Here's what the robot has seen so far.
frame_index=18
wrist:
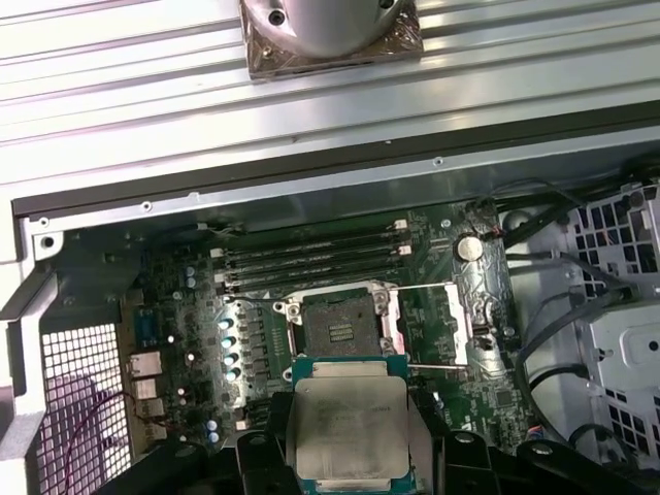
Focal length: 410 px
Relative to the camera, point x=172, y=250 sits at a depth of 338 mm.
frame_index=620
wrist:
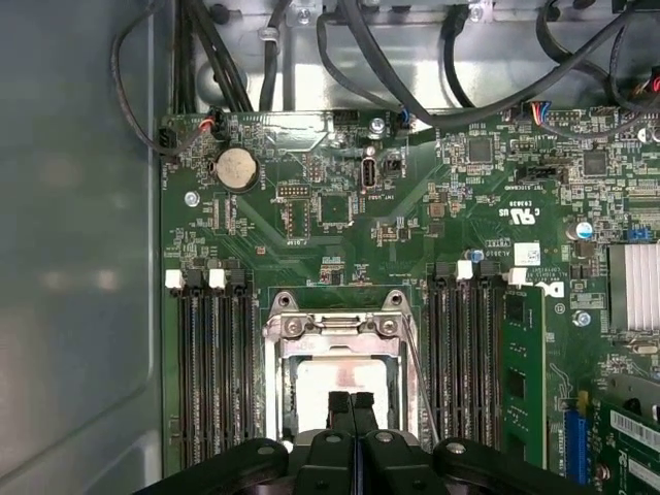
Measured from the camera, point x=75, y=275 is 143 mm away.
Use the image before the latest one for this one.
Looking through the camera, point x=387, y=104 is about 369 mm away.
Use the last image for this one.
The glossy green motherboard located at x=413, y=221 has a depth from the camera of 205 mm.
